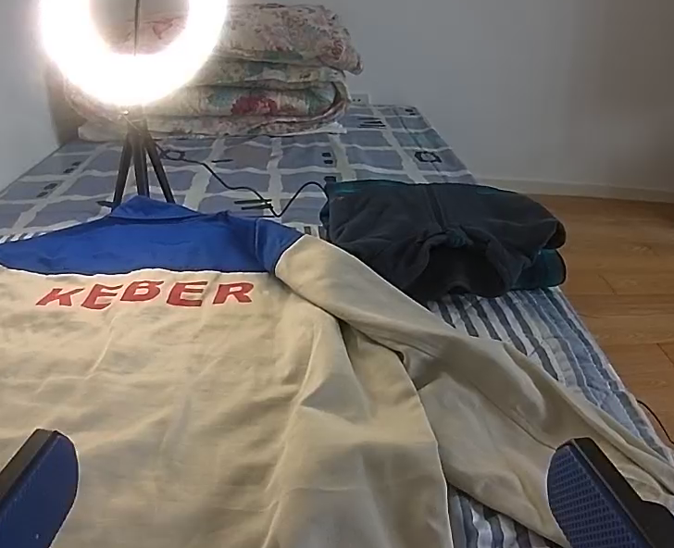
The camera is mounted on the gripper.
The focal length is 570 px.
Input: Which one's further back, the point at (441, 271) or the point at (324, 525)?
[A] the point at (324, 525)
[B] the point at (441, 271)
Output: B
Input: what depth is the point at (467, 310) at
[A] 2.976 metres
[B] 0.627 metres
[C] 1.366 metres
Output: B
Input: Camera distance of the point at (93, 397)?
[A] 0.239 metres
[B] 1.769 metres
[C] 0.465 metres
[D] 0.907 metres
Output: C
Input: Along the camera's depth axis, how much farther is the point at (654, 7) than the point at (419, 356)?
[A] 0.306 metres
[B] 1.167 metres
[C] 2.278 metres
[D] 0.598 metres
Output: B
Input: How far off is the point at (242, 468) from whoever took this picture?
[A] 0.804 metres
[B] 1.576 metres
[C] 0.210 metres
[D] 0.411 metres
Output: D
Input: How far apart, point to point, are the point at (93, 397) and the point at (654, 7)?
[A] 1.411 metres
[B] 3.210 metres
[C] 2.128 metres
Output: C
